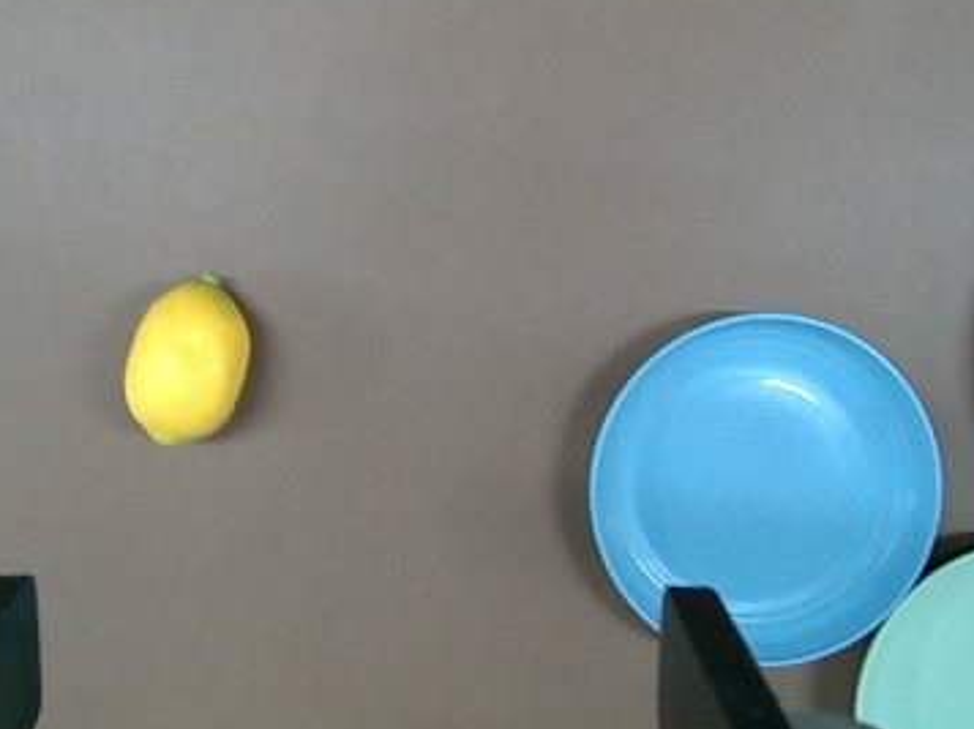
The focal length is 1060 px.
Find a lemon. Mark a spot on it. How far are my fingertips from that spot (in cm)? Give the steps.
Where the fingertips would meet: at (351, 638), depth ≈ 16.4 cm
Lemon: at (186, 361), depth ≈ 56.2 cm
Forward = object depth − fingertip depth = 56.2 − 16.4 = 39.8 cm
Right of the fingertips ≈ -11.2 cm
Down from the fingertips ≈ 0.3 cm
Straight-line distance = √(forward² + right² + down²) = √(39.8² + (-11.2)² + 0.3²) = 41.3 cm
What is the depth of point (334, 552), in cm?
61.0
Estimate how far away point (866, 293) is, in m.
0.61
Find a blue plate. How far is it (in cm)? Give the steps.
Pixel: (765, 465)
Edge pixels: (601, 428), (933, 539)
Apparent size = √((933 − 601)² + (539 − 428)²) = 350 px
Real size ≈ 19.4 cm
Depth = focal length × real size ÷ apparent size = 1060 × 19.4 ÷ 350 = 58.8 cm
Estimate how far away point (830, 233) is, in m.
0.61
